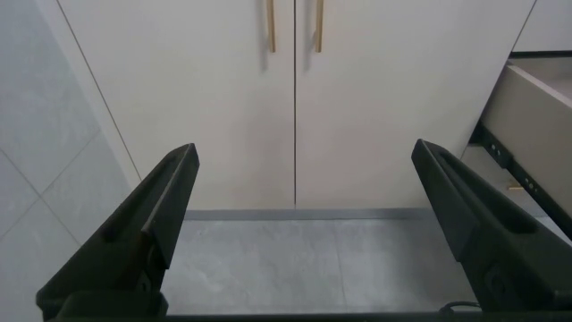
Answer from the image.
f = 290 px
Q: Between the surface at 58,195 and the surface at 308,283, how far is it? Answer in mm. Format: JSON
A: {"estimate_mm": 604}
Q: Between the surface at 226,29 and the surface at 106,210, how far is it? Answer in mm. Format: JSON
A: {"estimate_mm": 492}
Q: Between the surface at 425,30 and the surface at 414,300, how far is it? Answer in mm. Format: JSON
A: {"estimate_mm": 631}
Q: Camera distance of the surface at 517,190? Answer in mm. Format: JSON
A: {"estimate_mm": 743}
